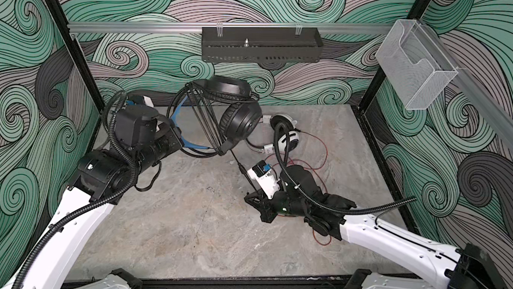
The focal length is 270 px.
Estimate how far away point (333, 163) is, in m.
1.066
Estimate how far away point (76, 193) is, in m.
0.416
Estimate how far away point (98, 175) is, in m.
0.420
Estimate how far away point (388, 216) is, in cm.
91.6
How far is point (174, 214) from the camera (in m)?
0.925
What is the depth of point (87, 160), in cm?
43.3
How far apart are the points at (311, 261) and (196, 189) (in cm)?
43.1
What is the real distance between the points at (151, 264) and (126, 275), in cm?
15.5
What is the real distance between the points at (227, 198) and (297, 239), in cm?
26.0
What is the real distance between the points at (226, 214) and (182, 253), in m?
0.183
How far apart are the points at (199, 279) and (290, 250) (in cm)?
29.1
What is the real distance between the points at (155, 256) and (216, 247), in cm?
18.6
